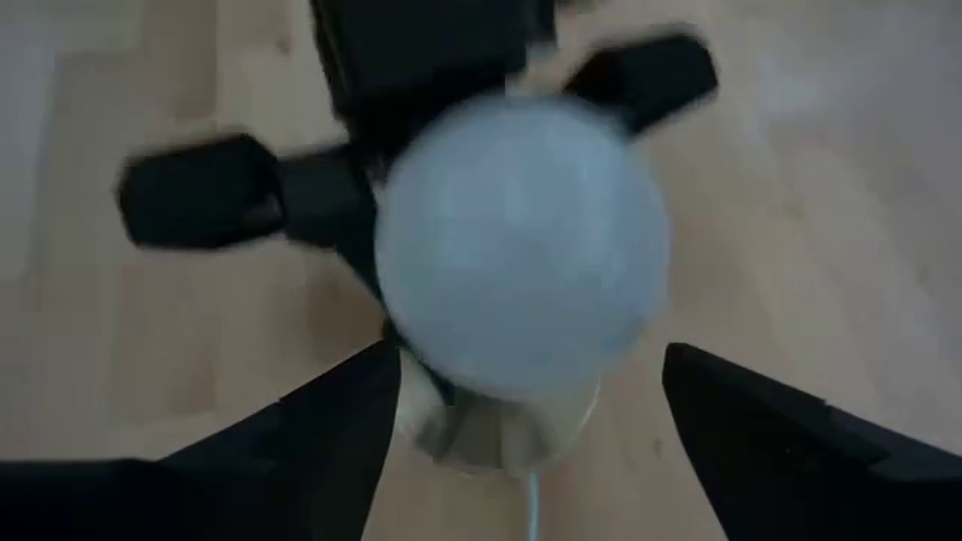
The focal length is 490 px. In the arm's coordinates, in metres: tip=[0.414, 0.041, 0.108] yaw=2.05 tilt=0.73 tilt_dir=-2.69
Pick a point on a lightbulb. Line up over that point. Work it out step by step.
Lightbulb: pixel (520, 247)
Going straight down, the gripper lands at: (502, 408)
Error right in the picture ≈ -0.006 m, ignoring height (the point only appears right of the landing spot because of the viewpoint)
Error up in the picture ≈ 0.013 m
Picture right, in the arm's axes = (cos(yaw), sin(yaw)) = (cos(2.05), sin(2.05)) = (-0.461, 0.887)
Picture up, in the arm's axes = (-sin(yaw), cos(yaw)) = (-0.887, -0.461)
Move = error right × picture right + error up × picture up = -0.006 × (-0.461, 0.887) + 0.013 × (-0.887, -0.461) = (-0.009, -0.011) m
Goal = tip + move = (0.414, 0.041) + (-0.009, -0.011) = (0.405, 0.030) m
Length of the move = √((-0.009)² + (-0.011)²) = 0.014 m
Already lined up (within 0.02 m)? 0.014 < 0.02, so yes
